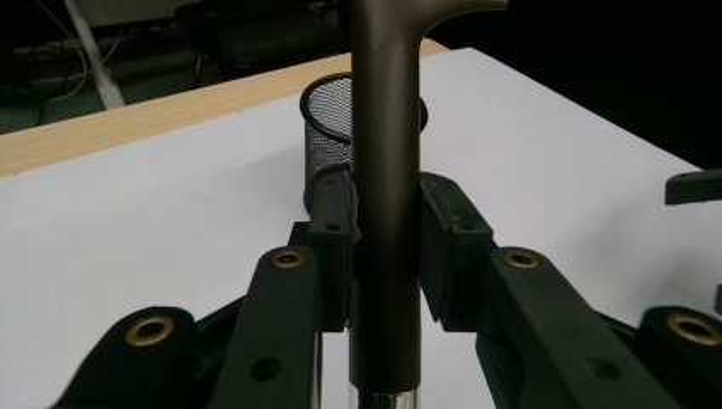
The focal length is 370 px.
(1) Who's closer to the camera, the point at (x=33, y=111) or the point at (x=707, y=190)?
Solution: the point at (x=707, y=190)
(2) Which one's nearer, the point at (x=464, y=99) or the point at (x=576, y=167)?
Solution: the point at (x=576, y=167)
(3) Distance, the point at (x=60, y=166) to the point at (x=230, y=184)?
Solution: 0.149 m
